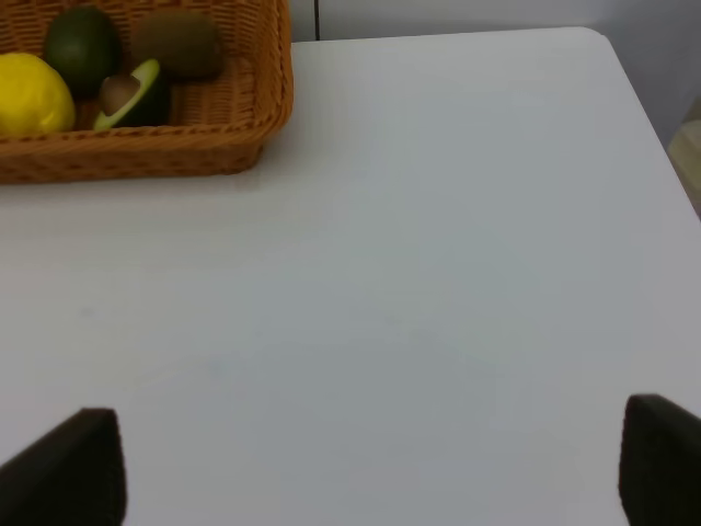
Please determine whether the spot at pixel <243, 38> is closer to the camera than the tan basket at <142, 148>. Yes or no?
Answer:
no
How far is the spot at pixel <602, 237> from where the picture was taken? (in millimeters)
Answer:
510
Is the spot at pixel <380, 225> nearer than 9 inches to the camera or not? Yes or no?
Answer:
no
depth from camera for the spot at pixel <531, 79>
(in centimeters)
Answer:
62.8
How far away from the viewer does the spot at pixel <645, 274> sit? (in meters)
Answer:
0.490
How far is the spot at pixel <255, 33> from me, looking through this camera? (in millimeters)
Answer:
615
